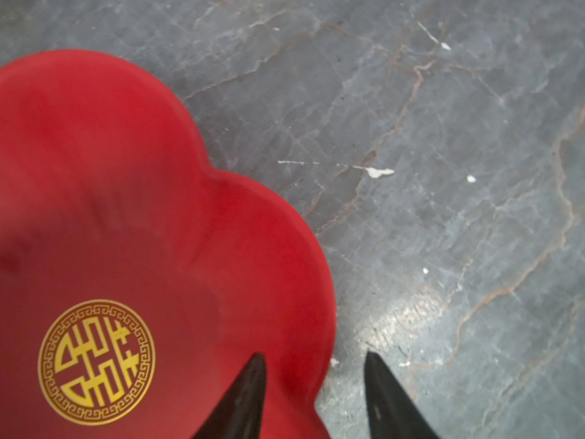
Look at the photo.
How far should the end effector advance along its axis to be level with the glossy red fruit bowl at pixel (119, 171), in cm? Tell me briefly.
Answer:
It's 5.7 cm.
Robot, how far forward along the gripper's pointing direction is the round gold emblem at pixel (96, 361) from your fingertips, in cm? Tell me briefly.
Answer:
2.5 cm along the approach axis.
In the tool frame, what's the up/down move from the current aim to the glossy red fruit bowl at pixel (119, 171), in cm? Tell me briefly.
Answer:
Go 5.5 cm up.
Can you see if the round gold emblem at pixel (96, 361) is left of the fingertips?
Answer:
yes
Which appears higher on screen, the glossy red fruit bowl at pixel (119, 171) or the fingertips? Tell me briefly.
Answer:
In the photo, the glossy red fruit bowl at pixel (119, 171) appears higher than the fingertips.
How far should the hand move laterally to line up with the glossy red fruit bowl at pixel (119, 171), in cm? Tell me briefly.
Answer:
9.4 cm to the left, roughly.
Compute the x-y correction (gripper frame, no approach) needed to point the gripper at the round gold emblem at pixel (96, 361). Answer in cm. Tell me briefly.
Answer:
You'd move 11.4 cm to the left and 3.0 cm down.
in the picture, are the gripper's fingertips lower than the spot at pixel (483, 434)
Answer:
No.
